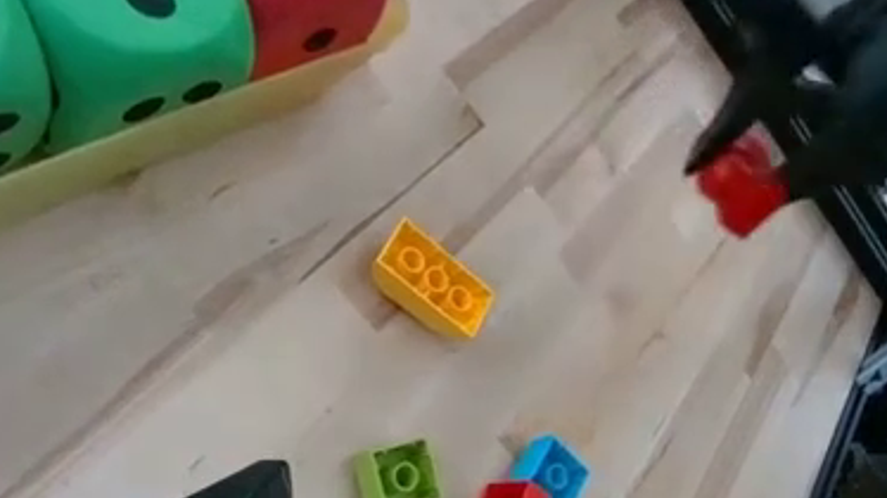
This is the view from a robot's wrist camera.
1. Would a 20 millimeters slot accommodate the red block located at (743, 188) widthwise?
no
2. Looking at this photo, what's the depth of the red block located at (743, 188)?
Roughly 15.3 inches.
